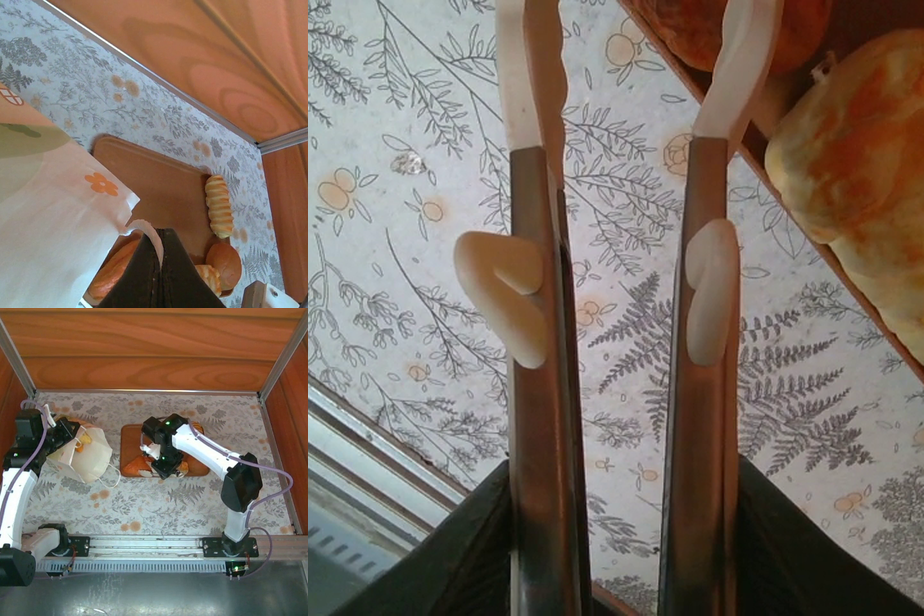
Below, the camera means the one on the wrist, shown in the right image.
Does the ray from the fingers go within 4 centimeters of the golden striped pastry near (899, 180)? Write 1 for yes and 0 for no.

0

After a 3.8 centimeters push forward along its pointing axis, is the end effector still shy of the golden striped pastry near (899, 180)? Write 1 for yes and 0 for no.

1

